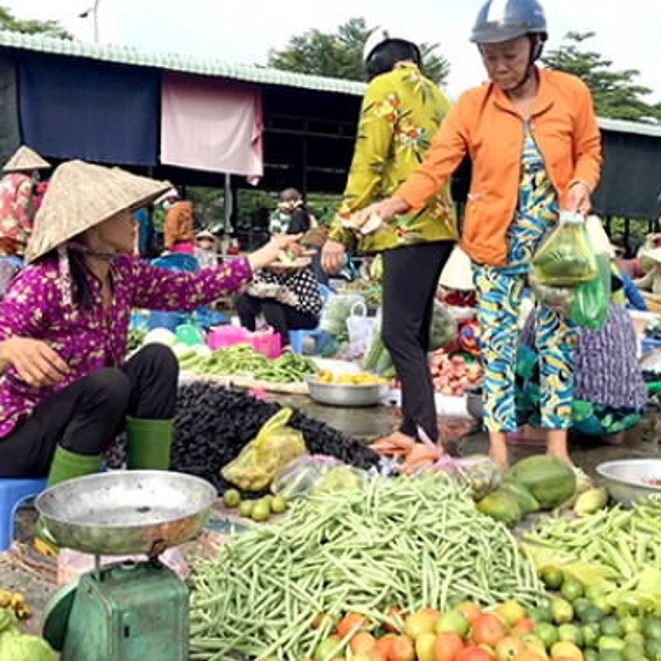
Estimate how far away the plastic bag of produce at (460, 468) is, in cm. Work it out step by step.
Opposite edges: (418, 428), (498, 486)
Real span ≈ 40.8 cm
Span in pixels = sqrt((498 - 418)^2 + (486 - 428)^2) = 99 px
Focal length ≈ 830 px
Distance = focal length * real span / span in pixels = 830 * 40.8 / 99 = 342.1 cm
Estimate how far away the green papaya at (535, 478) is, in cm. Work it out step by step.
Opposite edges: (518, 461), (571, 499)
Real span ≈ 29.5 cm
Span in pixels = sqrt((571 - 518)^2 + (499 - 461)^2) = 65 px
Distance = focal length * real span / span in pixels = 830 * 29.5 / 65 = 376.7 cm
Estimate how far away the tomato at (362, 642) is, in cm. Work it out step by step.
Opposite edges: (349, 643), (375, 643)
Real span ≈ 7.2 cm
Span in pixels = 375 - 349 = 26 px
Distance = focal length * real span / span in pixels = 830 * 7.2 / 26 = 229.8 cm
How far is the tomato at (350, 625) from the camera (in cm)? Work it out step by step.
Opposite edges: (336, 629), (367, 619)
Real span ≈ 9.2 cm
Span in pixels = sqrt((367 - 336)^2 + (629 - 619)^2) = 33 px
Distance = focal length * real span / span in pixels = 830 * 9.2 / 33 = 231.4 cm
